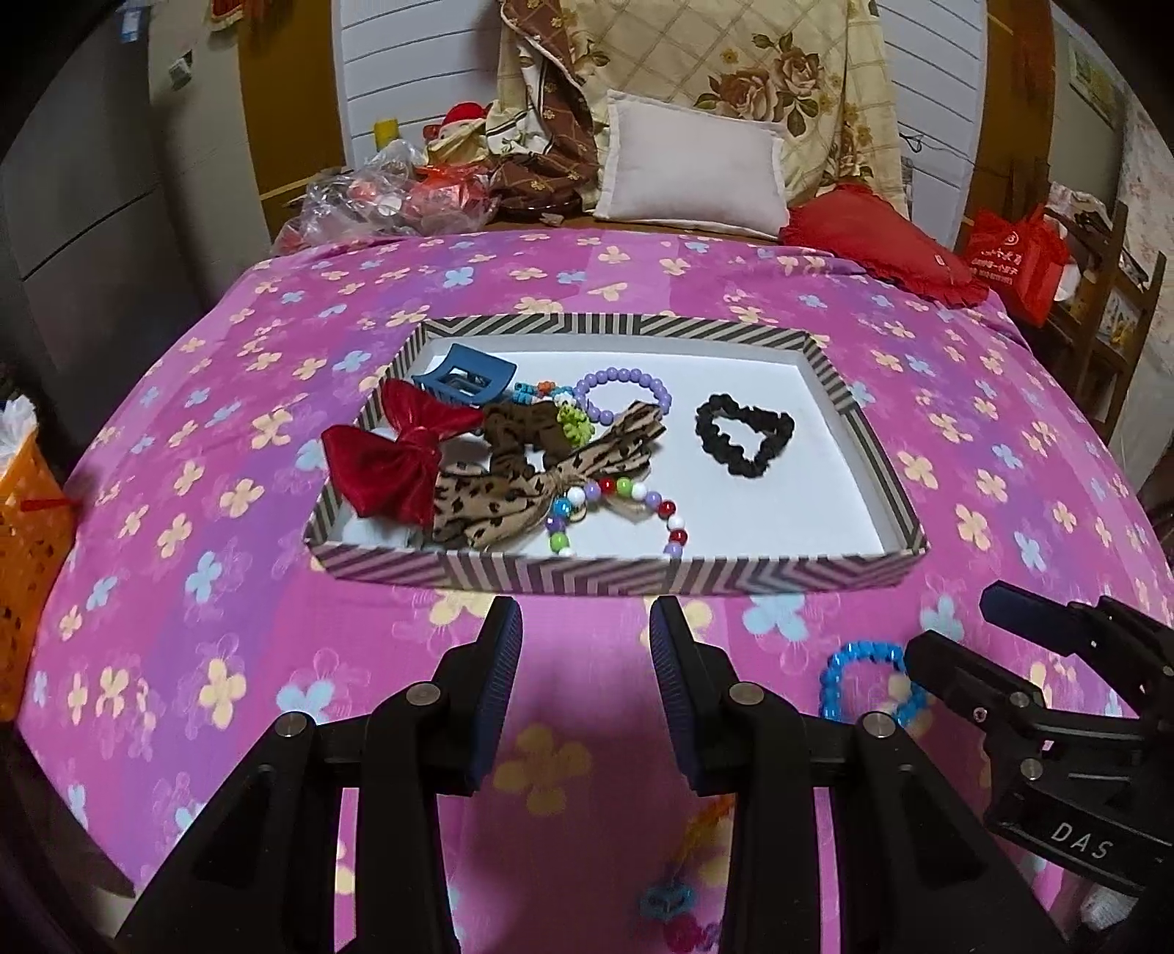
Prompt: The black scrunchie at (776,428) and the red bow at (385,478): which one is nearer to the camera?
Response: Going with the red bow.

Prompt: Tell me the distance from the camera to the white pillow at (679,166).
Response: Depth: 73 cm.

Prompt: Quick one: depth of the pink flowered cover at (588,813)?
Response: 15 cm from the camera.

